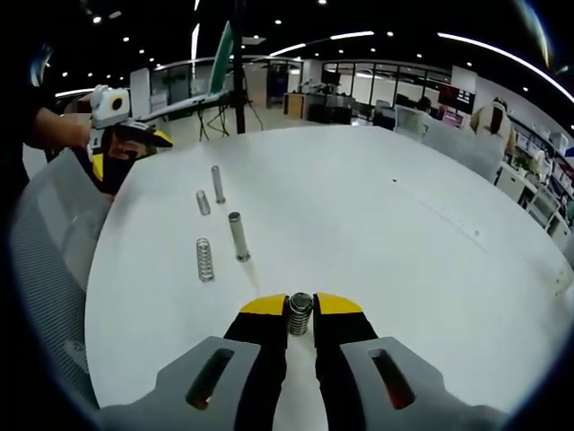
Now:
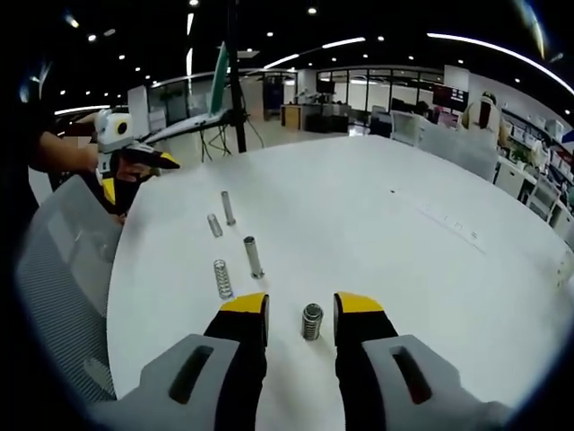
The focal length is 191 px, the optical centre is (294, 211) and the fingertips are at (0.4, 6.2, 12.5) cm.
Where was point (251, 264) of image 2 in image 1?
[236, 244]
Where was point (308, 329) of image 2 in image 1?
[296, 322]
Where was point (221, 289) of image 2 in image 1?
[201, 270]
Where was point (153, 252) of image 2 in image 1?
[138, 229]
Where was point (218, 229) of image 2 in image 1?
[206, 207]
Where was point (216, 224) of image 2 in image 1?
[205, 201]
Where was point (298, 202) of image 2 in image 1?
[294, 184]
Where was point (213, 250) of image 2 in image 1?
[198, 229]
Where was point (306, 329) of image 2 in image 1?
[292, 322]
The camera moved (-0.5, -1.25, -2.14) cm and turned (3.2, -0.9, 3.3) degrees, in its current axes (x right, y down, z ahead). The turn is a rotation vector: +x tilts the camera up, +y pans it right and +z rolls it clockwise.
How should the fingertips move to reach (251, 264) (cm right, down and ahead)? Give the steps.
Match in image 1: (236, 244)
Lens distortion: small
With the camera's turn undone = (236, 244) rotated by (-3.2, 0.9, -3.3) degrees = (241, 258)
Shift in x = 241 − 251 = -10 px
Pixels from centre = 241 − 294 = -53 px
Depth = (focal length × move right − pixels from centre × move ahead) / shift = (191 × (-0.5) − (-53) × (-2.14)) / (-10) = (-95.5 − 113.42) / (-10) = -208.92 / (-10) = 20.9 cm
Right of the camera ≈ -4.9 cm
Down from the camera ≈ 6.0 cm
From the fingertips = (right, down, depth) − fingertips = (-4.9, 6.0, 20.9) − (0.4, 6.2, 12.5) = (-5.3, -0.2, 8.4) cm
If I closed now, would that point be between the fingertips? no
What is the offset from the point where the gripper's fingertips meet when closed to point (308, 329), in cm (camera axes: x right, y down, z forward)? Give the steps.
Match in image 1: (296, 322)
Lens distortion: too large to triangulate
Estimated depth ≈ 13.7 cm
Right of the camera ≈ 1.2 cm
Down from the camera ≈ 9.8 cm
From the fingertips = (right, down, depth) − fingertips = (1.2, 9.8, 13.7) − (0.4, 6.2, 12.5) = (0.8, 3.6, 1.2) cm
If I closed now, would that point be between the fingertips? no
